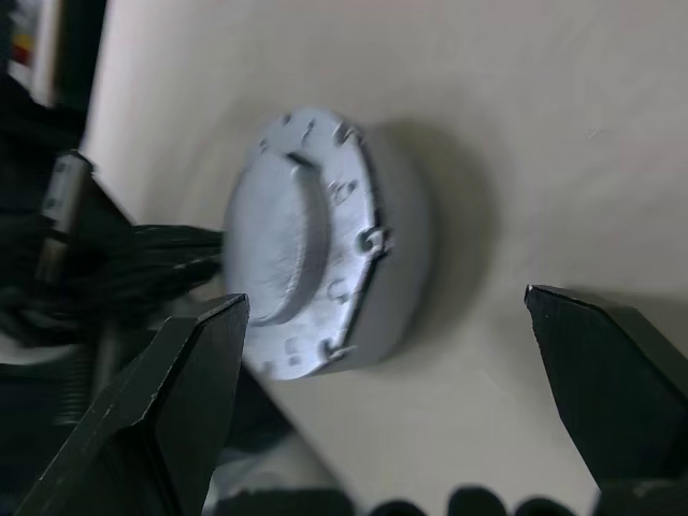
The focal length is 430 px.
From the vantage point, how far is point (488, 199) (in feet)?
0.41

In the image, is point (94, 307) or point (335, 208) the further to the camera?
point (94, 307)

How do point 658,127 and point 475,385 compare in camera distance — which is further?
point 475,385

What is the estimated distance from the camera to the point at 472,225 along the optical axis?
0.416 ft

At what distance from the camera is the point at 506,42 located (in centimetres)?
12.0

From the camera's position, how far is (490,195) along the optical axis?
0.12 metres

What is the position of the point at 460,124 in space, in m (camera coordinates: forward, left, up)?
(0.131, -0.037, 0.044)

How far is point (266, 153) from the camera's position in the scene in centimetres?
14.2

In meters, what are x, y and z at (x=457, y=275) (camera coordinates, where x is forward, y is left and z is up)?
(0.130, -0.036, -0.003)

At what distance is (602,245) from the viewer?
102 mm

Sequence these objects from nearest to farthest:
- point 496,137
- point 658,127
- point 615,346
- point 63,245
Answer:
1. point 615,346
2. point 658,127
3. point 496,137
4. point 63,245

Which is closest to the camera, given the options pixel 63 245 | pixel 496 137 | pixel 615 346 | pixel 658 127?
pixel 615 346

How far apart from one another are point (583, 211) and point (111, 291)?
172 mm

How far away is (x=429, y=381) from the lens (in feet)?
0.45

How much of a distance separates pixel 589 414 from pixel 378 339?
61 mm

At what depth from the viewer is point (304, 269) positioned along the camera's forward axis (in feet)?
0.40

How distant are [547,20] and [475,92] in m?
0.03

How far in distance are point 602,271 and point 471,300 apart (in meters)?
0.04

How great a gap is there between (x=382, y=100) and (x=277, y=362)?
0.10m

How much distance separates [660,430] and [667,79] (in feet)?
0.26

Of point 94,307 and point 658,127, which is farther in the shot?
point 94,307

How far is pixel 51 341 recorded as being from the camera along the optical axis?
0.592 ft

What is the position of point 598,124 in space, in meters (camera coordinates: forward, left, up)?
(0.103, -0.063, 0.035)
